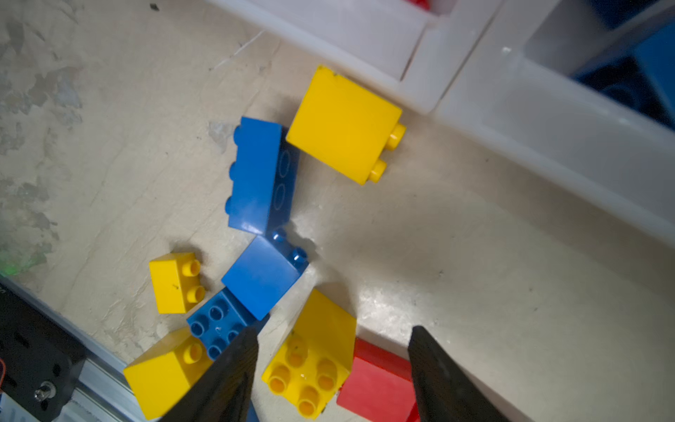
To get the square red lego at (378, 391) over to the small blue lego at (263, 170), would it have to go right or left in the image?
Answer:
left
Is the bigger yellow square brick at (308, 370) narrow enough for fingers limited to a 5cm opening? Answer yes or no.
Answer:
yes
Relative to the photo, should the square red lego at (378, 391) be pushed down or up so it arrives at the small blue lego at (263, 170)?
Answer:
up
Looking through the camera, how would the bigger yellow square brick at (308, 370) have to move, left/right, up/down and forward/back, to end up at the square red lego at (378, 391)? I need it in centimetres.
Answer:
3.6cm to the right; 2.6cm down; 2.2cm forward
